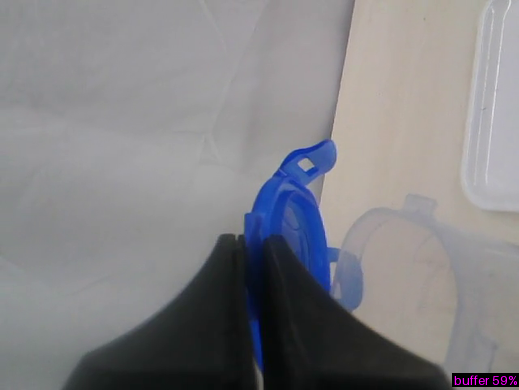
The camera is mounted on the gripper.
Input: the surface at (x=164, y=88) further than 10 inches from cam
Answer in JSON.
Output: {"result": true}
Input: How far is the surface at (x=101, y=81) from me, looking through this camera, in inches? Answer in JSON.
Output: {"result_in": 20.2}
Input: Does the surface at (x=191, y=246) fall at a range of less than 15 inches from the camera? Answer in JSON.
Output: {"result": false}
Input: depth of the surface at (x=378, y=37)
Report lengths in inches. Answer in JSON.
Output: {"result_in": 20.9}
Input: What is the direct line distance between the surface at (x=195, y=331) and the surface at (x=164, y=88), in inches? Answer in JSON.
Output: {"result_in": 19.8}
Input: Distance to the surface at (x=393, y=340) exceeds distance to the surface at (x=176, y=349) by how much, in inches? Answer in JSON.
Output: {"result_in": 13.1}
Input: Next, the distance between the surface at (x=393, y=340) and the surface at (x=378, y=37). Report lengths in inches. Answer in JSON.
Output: {"result_in": 14.5}
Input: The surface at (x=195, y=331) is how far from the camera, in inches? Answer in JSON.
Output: {"result_in": 2.7}
